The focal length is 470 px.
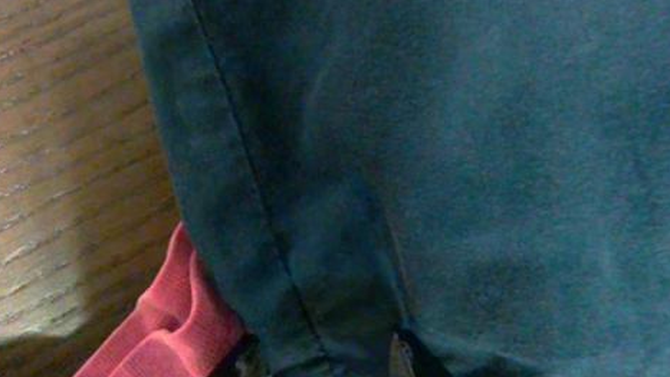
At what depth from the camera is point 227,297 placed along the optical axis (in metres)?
0.092

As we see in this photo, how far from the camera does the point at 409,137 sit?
0.083m

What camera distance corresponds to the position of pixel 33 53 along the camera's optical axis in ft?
0.302

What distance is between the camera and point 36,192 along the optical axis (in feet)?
0.310

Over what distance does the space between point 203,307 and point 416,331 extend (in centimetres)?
4.2

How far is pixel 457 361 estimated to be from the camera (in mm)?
90

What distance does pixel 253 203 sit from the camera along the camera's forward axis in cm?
9.2

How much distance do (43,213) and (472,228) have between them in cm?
8.6

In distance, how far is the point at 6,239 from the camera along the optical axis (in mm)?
94

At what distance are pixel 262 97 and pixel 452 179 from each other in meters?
0.039

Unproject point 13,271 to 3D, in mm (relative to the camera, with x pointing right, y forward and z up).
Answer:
(-67, 95, -17)

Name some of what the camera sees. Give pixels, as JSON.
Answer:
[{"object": "blue garment", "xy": [518, 159]}]

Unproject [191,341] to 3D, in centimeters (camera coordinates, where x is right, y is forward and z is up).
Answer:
(-2.8, 8.8, -3.0)

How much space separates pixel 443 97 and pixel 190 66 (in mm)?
49

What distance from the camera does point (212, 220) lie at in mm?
91
